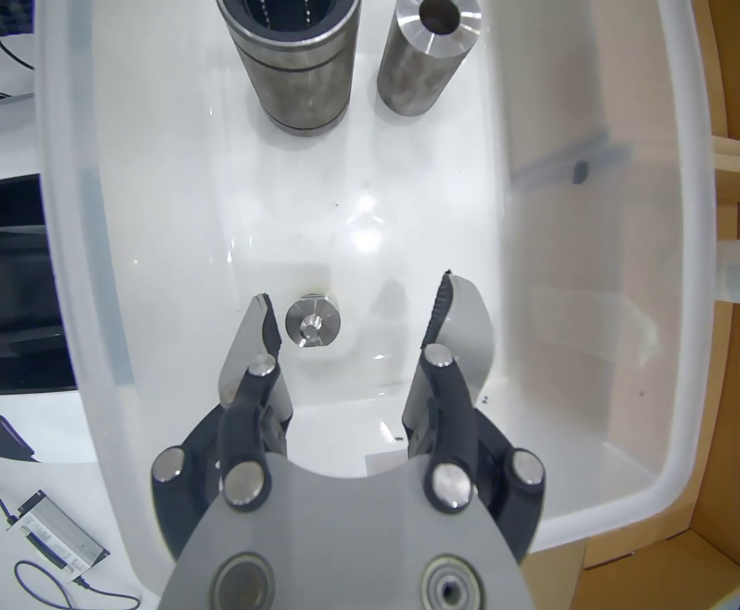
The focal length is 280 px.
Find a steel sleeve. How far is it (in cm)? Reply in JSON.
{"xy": [424, 54], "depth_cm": 11.0}
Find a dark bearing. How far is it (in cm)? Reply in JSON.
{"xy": [293, 62], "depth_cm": 9.7}
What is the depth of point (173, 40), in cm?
14.4
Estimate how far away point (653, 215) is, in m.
0.088
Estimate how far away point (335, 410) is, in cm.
18.2
